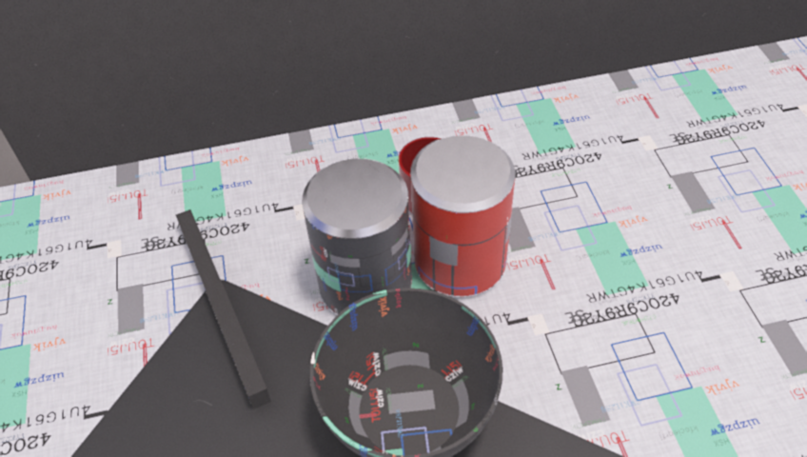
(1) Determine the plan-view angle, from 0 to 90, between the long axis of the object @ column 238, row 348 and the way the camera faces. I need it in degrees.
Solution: 23°
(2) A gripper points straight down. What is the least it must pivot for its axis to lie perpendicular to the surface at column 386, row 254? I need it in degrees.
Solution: 90°
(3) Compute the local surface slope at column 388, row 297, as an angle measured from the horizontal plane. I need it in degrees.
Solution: 83°
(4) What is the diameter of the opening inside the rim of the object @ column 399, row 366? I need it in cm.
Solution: 12.1 cm
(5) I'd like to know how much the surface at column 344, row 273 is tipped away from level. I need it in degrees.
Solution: 90°
